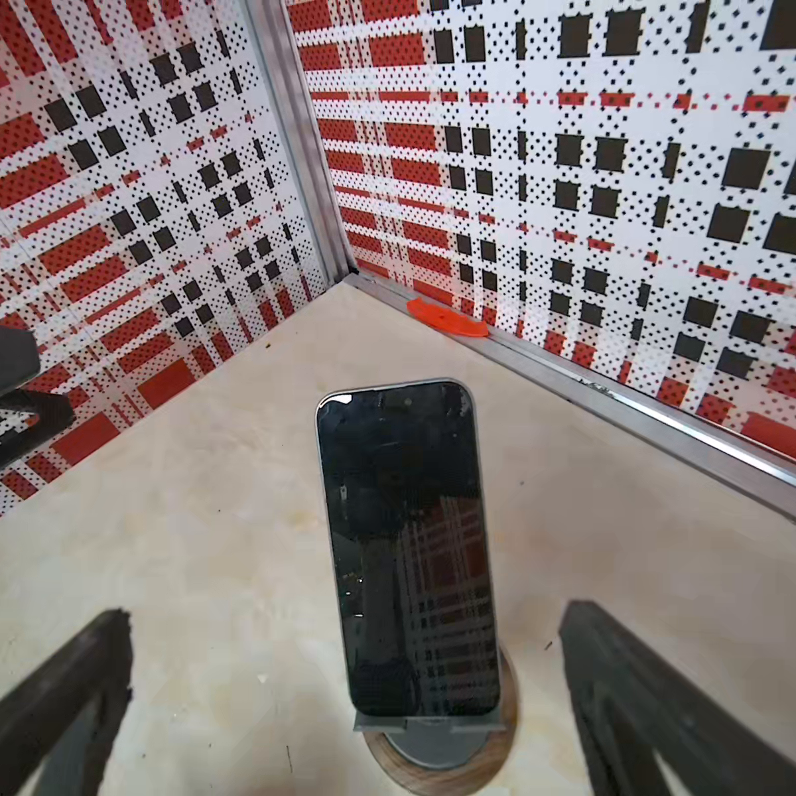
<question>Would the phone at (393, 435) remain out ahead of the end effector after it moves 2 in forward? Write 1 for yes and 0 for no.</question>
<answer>1</answer>
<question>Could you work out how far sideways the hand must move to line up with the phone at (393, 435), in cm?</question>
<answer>I'd say 2.1 cm to the right.</answer>
